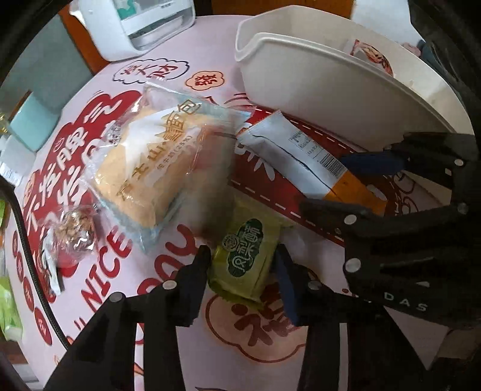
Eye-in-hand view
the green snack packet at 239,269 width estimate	3 cm.
